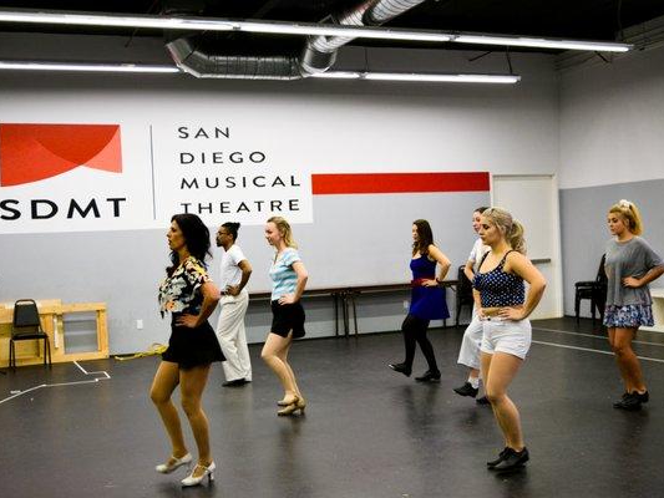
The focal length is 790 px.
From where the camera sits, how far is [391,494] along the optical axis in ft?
13.6

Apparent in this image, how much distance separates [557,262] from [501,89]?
2.91m

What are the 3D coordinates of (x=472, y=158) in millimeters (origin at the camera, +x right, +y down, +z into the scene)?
(2178, -1398, 12162)

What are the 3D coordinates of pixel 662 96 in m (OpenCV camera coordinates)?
(4.51, -2.09, 10.69)

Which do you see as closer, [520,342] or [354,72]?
[520,342]

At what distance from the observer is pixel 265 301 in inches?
436

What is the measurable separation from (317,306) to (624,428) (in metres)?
6.42

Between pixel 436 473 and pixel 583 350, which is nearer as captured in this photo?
pixel 436 473

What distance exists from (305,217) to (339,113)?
63.3 inches

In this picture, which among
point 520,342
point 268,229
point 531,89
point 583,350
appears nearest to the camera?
point 520,342

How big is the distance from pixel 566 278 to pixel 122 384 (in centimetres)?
752

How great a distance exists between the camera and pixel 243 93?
11.1 m

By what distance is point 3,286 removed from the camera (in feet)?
32.6

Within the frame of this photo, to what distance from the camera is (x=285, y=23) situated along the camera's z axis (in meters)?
7.83

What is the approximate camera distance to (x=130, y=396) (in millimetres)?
7320

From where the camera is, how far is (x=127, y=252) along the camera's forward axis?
10454 millimetres

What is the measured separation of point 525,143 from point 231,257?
6963mm

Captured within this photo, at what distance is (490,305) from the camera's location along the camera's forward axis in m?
4.41

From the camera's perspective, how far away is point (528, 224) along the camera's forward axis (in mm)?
12526

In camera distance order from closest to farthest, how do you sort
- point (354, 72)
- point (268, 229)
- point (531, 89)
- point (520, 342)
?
point (520, 342)
point (268, 229)
point (354, 72)
point (531, 89)

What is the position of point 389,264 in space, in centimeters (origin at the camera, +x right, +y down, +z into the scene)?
(85, 23, 1167)

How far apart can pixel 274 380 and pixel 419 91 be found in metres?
5.88

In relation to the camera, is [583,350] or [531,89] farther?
[531,89]
